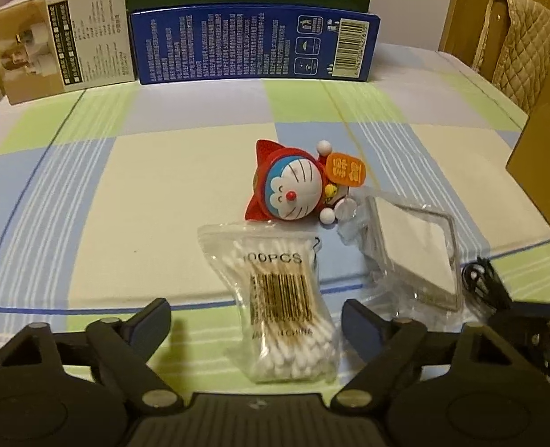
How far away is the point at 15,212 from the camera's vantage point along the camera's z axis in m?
0.203

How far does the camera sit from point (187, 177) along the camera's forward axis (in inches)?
9.55

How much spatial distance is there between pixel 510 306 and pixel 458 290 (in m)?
0.043

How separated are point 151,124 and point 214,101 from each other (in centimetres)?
7.1

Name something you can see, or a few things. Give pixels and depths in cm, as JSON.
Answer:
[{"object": "blue milk carton", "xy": [253, 46], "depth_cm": 33.3}, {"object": "checked tabletop", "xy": [160, 190], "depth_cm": 23.1}, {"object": "red-hooded cat figurine", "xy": [291, 186], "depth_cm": 19.0}, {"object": "pale carton", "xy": [62, 52], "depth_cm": 28.9}]

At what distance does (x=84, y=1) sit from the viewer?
0.254 m

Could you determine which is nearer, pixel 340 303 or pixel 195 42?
pixel 340 303

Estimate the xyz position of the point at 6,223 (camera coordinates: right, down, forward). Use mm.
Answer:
(-207, 0, 195)

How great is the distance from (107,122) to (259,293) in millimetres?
243

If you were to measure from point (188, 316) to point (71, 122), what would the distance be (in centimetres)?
25.4

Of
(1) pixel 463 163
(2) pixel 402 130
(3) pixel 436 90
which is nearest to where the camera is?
(1) pixel 463 163

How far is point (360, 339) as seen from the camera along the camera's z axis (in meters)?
0.123

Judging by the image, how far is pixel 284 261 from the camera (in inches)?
6.73

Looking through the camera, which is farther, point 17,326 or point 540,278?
point 540,278

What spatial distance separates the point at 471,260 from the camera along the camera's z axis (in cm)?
21.1

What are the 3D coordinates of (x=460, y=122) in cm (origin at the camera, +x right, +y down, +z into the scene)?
(22.9, -12.3, 34.8)

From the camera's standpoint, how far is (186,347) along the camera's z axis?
0.159 metres

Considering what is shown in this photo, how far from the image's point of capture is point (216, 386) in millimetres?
147
